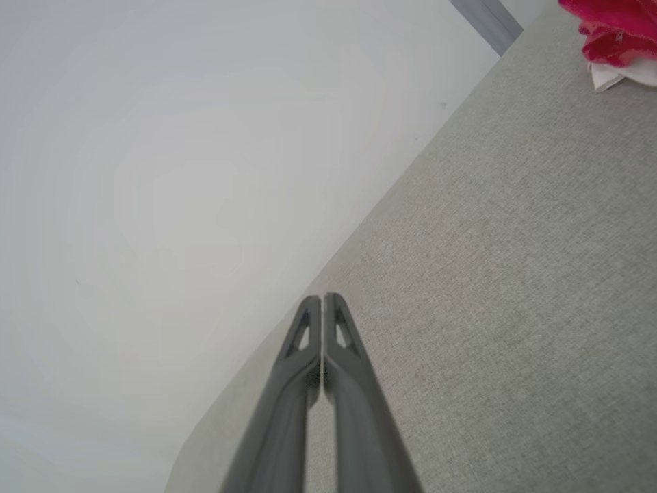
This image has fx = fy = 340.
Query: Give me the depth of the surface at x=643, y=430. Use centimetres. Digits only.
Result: 11.9
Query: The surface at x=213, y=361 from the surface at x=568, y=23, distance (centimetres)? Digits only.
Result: 76.1
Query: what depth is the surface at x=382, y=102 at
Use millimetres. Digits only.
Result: 569
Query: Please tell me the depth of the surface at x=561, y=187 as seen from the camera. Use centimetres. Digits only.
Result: 20.1
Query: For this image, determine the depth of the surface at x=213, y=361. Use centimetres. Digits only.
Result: 71.8
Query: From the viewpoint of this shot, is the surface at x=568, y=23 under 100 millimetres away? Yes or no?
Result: No
